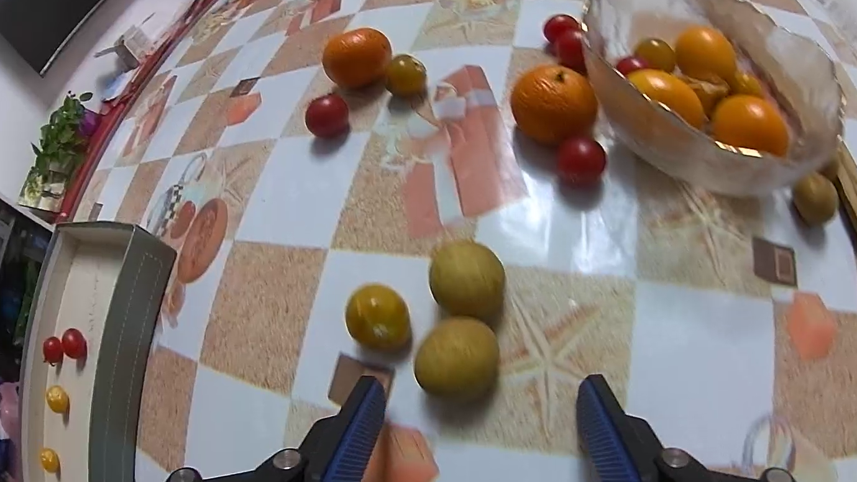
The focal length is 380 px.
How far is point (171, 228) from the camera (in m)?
0.186
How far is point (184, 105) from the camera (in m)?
0.238
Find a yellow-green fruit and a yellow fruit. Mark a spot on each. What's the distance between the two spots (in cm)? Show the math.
Yellow-green fruit: at (456, 360), depth ≈ 11.1 cm
Yellow fruit: at (376, 315), depth ≈ 12.5 cm
Difference across the image ≈ 3.0 cm
Depth difference = 12.5 − 11.1 = 1.4 cm
Distance = √(difference across the image² + depth difference²) = √(3.0² + 1.4²) = 3.3 cm
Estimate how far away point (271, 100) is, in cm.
20.7
